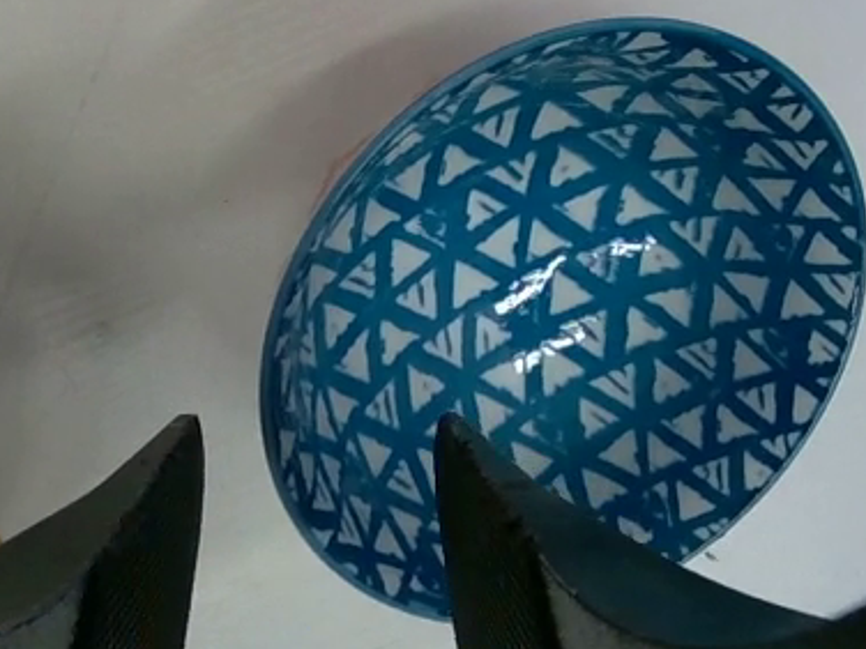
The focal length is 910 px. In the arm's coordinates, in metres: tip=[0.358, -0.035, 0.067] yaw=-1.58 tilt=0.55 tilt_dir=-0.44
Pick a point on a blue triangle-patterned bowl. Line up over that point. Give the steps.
Blue triangle-patterned bowl: at (588, 295)
Going straight down, the gripper lands at: (294, 364)
Error right in the image ≈ 0.067 m
Error up in the image ≈ 0.003 m
Image right, in the arm's axes = (cos(yaw), sin(yaw)) = (cos(-1.58), sin(-1.58)) = (-0.009, -1.000)
Image up, in the arm's axes = (-sin(yaw), cos(yaw)) = (1.000, -0.009)
Move = error right * image right + error up * image up = 0.067 * (-0.009, -1.000) + 0.003 * (1.000, -0.009) = (0.002, -0.067) m
Target = tip + move = (0.358, -0.035) + (0.002, -0.067) = (0.360, -0.102) m
Length of the move = sqrt(0.002^2 + (-0.067)^2) = 0.067 m
Lined up to begin with (within 0.02 m)? 0.067 >= 0.02, so no
